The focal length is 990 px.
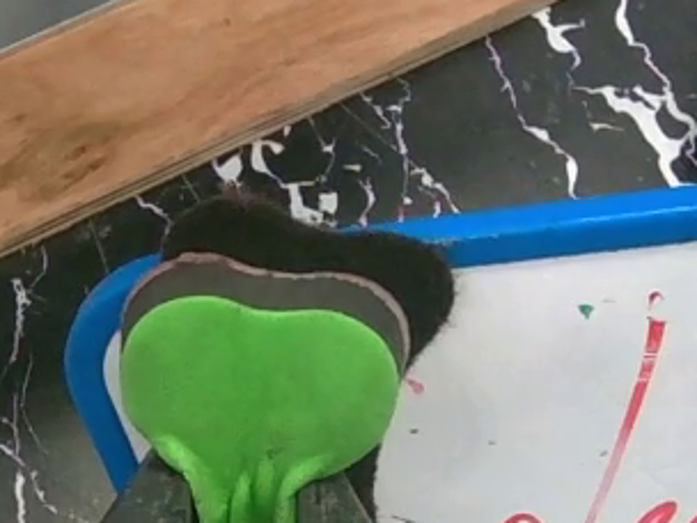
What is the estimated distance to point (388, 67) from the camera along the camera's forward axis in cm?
34.2

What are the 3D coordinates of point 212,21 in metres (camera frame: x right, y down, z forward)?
(-0.046, -0.079, 0.335)

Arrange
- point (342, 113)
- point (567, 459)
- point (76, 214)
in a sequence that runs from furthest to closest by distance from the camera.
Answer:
1. point (342, 113)
2. point (76, 214)
3. point (567, 459)

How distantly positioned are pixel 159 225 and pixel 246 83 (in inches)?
2.15

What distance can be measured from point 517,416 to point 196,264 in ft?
0.169

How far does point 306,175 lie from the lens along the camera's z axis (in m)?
0.331

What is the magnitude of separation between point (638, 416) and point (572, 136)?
220mm

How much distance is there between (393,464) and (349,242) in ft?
0.123

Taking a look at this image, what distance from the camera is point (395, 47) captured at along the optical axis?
34.1cm

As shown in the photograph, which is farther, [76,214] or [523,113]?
[523,113]

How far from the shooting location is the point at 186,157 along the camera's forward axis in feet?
1.041

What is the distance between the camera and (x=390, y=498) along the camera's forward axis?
0.496 feet

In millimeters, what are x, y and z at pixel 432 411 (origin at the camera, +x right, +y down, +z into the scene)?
(12, 22, 143)

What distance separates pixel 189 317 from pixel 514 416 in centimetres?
5.2

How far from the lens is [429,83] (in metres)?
0.351

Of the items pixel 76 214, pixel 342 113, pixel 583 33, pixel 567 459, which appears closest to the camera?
pixel 567 459

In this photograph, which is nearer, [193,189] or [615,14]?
[193,189]

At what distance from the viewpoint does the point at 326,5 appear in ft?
1.126

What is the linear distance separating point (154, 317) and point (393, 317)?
0.096ft

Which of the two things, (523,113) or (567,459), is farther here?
(523,113)

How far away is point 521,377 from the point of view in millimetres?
139

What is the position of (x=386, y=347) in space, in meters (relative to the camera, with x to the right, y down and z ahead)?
(0.004, 0.010, 0.118)

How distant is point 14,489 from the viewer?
0.280 metres
